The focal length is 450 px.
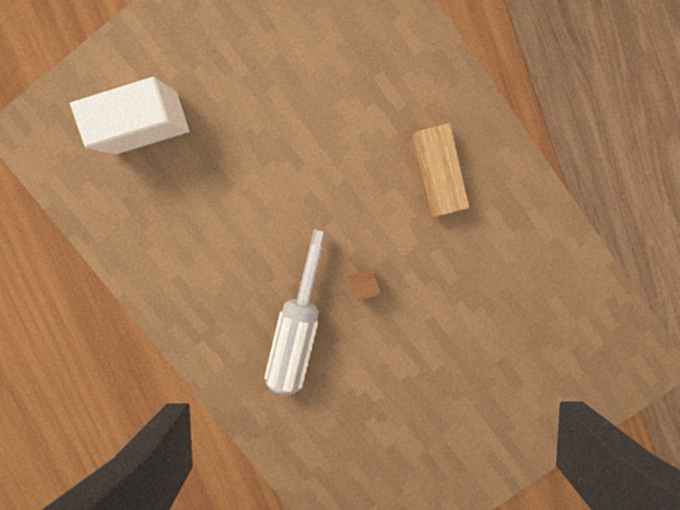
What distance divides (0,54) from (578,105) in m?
0.960

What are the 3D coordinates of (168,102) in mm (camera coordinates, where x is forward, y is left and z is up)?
(298, 113, 100)

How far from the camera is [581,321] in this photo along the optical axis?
1.120 ft

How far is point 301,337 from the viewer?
0.317m

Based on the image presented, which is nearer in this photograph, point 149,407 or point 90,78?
point 90,78

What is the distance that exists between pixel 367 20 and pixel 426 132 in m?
0.090

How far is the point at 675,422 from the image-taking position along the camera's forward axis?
1.002m

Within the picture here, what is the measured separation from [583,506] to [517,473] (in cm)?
6.2

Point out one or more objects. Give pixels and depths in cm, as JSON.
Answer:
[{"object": "block", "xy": [440, 170], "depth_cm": 31.5}, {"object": "cube", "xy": [365, 284], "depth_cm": 32.2}, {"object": "screwdriver", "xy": [296, 330], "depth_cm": 31.7}]

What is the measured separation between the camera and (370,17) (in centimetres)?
31.7

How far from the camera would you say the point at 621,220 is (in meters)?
0.952

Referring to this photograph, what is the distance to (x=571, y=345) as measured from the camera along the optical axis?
1.127 feet

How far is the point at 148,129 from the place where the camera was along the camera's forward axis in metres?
0.291

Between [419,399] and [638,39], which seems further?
[638,39]

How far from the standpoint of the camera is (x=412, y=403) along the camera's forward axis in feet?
1.148

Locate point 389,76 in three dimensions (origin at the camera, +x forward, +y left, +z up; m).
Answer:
(0.322, -0.035, 0.127)

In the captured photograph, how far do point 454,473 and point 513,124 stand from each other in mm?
270

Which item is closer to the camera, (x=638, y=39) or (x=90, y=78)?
(x=90, y=78)
